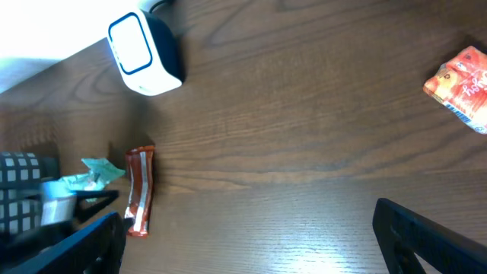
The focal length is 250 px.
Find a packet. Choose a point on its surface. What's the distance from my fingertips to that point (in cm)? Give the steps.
Where the fingertips would meet: pixel (240, 226), depth ≈ 9.5 cm
Packet: pixel (139, 156), depth ≈ 46.2 cm
Ahead = object depth − fingertip depth = 46.2 − 9.5 = 36.7 cm
Right of the fingertips ≈ -19.1 cm
Down from the fingertips ≈ 0.3 cm
Distance = √(ahead² + right² + down²) = √(36.7² + (-19.1)² + 0.3²) = 41.4 cm
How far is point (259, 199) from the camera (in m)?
0.365
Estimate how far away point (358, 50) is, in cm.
30.9
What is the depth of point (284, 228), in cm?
34.6
